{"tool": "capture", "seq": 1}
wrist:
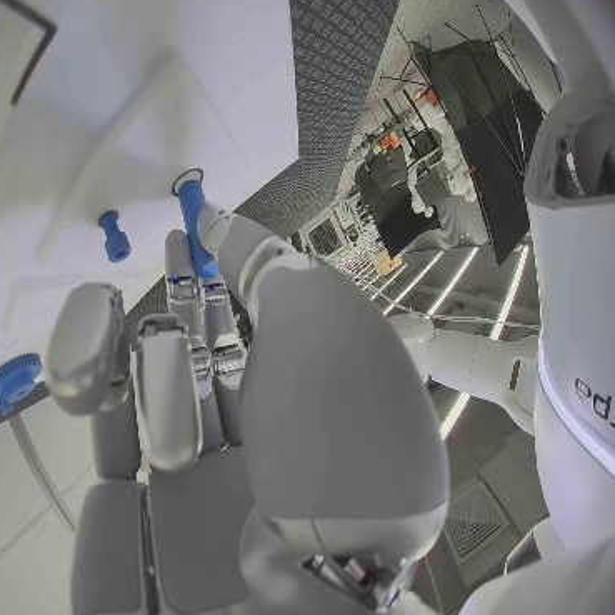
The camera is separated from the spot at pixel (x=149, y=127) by 0.067 m.
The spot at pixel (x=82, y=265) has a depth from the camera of 0.093 m.
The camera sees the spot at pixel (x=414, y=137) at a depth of 1.895 m.
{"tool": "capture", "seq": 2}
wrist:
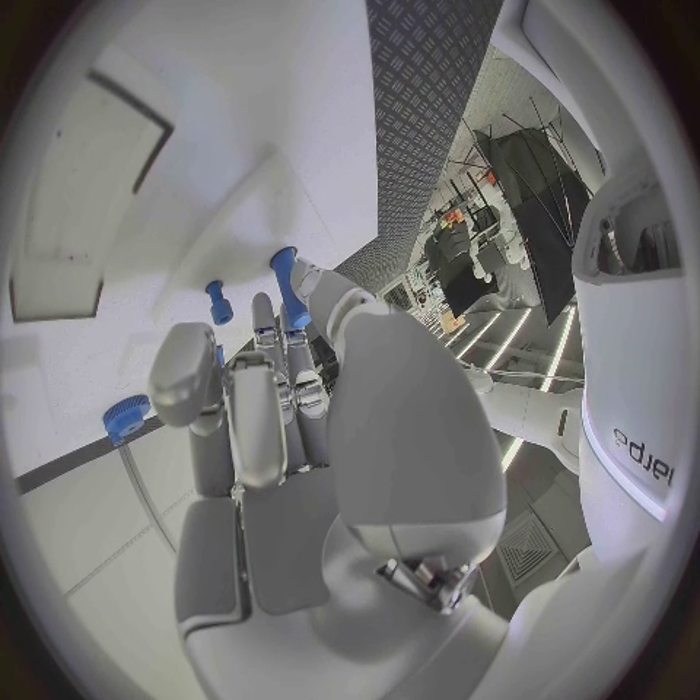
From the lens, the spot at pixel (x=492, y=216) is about 1.573 m away.
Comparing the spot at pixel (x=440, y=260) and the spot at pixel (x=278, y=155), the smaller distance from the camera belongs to the spot at pixel (x=278, y=155).
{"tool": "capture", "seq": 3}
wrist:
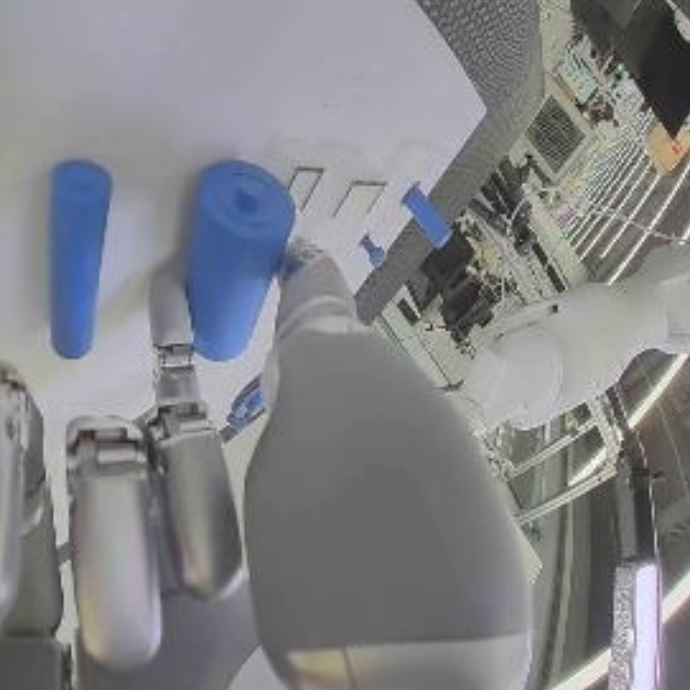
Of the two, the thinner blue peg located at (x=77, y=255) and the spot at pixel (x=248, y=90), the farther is the spot at pixel (x=248, y=90).
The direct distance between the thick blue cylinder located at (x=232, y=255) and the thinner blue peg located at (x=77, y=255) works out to 0.046 m.
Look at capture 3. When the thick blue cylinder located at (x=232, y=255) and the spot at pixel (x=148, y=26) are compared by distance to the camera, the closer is the spot at pixel (x=148, y=26).
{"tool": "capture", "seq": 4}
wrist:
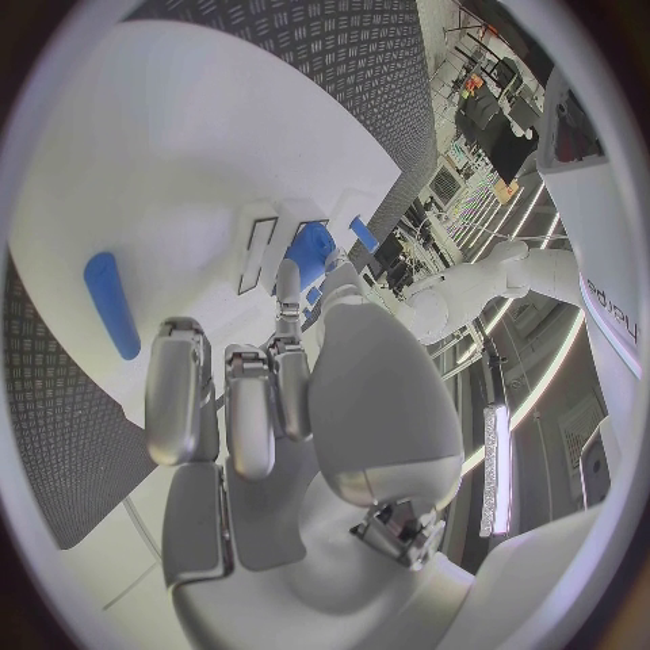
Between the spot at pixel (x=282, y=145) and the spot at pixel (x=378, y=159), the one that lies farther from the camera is the spot at pixel (x=378, y=159).
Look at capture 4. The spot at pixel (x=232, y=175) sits 0.073 m from the camera.
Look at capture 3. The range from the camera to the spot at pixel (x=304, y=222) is 0.153 m.
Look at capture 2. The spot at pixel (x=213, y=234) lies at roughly 0.076 m from the camera.
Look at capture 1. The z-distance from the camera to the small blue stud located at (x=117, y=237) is 0.085 m.
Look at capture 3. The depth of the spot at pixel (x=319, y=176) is 0.137 m.
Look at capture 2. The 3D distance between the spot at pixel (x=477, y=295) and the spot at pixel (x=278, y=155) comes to 3.735 m.
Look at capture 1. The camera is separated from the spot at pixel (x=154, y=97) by 0.058 m.
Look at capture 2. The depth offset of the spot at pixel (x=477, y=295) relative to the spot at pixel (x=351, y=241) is 2.703 m.
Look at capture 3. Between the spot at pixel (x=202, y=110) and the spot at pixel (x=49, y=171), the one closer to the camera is the spot at pixel (x=49, y=171).
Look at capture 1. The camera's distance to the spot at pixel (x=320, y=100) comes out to 0.148 m.
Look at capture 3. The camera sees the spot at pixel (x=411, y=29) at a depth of 0.134 m.
